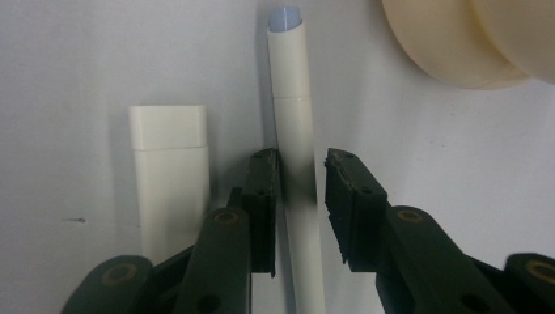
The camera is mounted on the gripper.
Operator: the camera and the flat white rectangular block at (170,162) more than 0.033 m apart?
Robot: yes
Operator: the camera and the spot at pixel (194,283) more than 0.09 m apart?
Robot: no
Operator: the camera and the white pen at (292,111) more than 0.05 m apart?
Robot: yes
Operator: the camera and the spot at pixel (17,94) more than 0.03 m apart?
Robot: yes
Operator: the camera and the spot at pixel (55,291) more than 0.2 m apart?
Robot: no
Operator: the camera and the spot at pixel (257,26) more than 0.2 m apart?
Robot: no
